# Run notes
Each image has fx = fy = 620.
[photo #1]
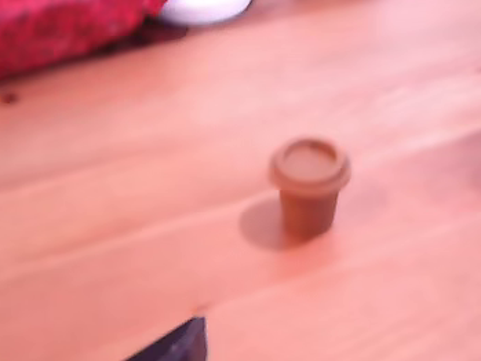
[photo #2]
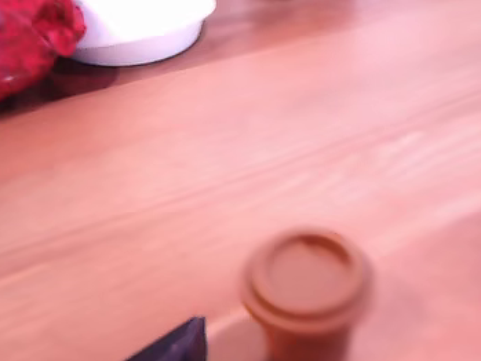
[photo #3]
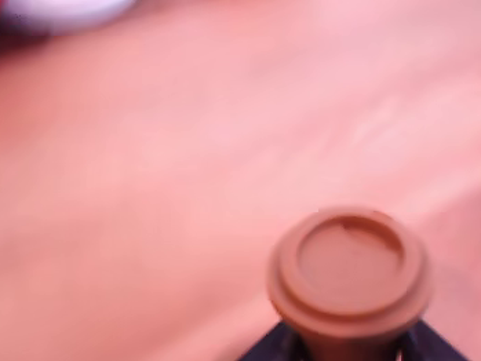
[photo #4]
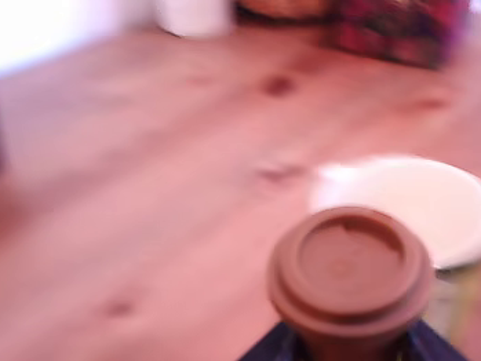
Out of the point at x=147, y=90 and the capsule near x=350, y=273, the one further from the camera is the point at x=147, y=90.
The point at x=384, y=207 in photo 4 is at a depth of 32 cm.
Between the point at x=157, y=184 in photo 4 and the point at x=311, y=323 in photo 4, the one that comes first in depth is the point at x=311, y=323 in photo 4.
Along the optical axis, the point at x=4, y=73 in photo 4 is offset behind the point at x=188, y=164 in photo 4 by 14 cm.
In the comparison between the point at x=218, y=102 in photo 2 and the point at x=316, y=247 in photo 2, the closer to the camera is the point at x=316, y=247 in photo 2.
